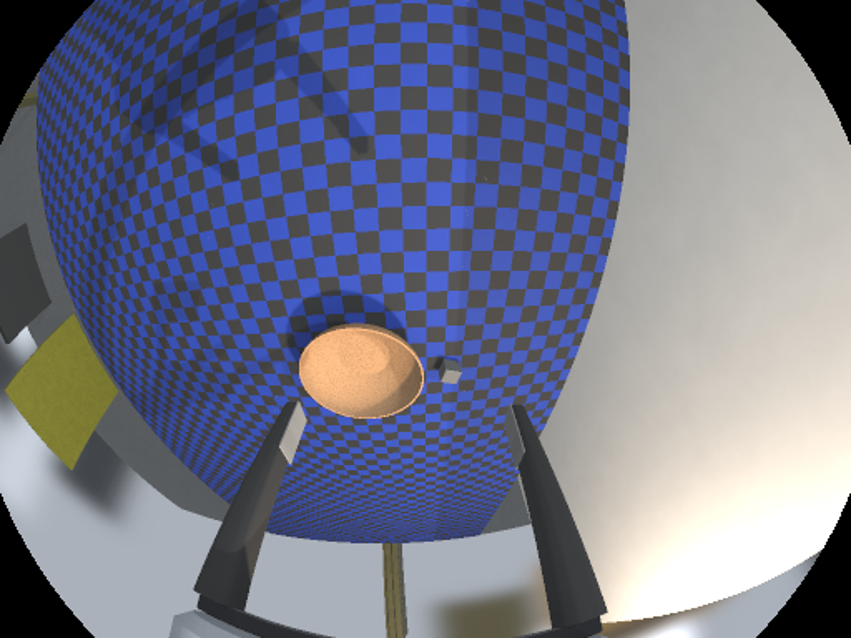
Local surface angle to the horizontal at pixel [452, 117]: 0 degrees
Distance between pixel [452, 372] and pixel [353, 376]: 12.1 centimeters
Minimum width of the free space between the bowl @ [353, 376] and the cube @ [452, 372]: 3.1 centimeters
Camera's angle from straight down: 33 degrees
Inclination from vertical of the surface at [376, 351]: 89 degrees
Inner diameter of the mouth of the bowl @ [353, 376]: 13.0 centimeters
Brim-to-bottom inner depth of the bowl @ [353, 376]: 4.0 centimeters
